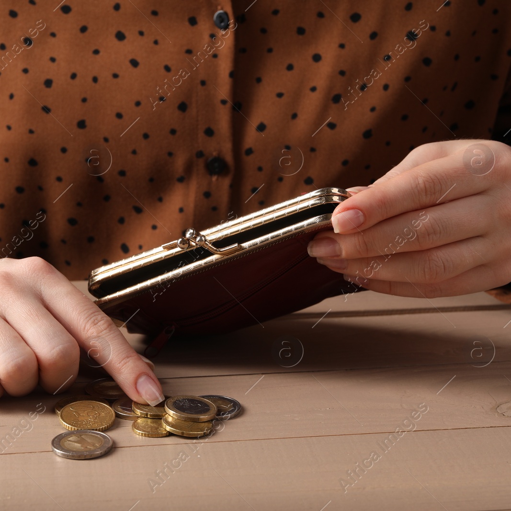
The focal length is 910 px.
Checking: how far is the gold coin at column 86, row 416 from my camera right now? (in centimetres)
About 39.1 centimetres.
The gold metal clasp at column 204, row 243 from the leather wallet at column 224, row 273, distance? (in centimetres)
Looks like 2.1 centimetres.
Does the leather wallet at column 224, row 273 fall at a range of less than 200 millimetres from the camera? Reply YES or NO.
NO
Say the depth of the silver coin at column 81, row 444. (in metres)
0.368 metres or so.
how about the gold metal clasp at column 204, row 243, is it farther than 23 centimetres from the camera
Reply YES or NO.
YES
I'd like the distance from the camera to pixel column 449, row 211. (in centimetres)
Somewhere near 41.8 centimetres.
